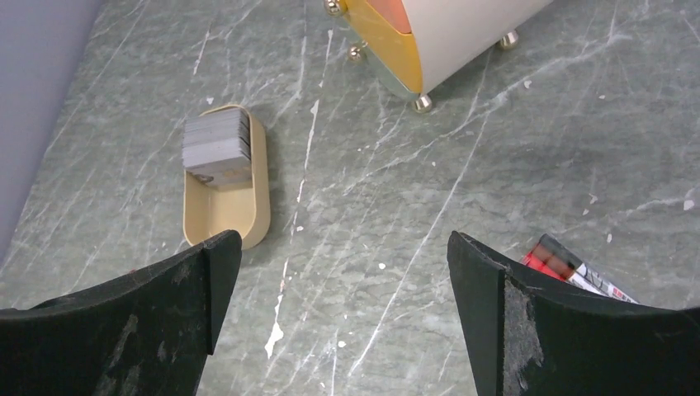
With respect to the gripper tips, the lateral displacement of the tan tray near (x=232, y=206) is 6.3 inches left.
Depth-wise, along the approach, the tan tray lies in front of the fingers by 8.4 inches.
